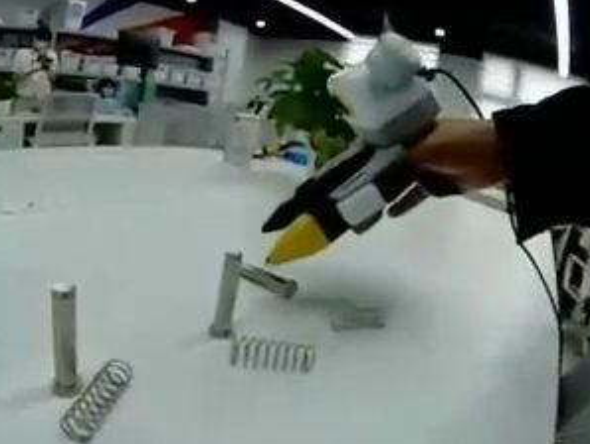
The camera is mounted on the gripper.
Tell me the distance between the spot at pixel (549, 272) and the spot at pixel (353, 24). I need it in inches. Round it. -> 232
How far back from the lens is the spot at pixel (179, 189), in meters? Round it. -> 0.70
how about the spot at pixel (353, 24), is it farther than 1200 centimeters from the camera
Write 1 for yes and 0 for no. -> 0
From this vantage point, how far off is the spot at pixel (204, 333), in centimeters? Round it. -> 26
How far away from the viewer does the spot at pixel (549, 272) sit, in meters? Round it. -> 0.74
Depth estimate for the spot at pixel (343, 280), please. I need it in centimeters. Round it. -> 42
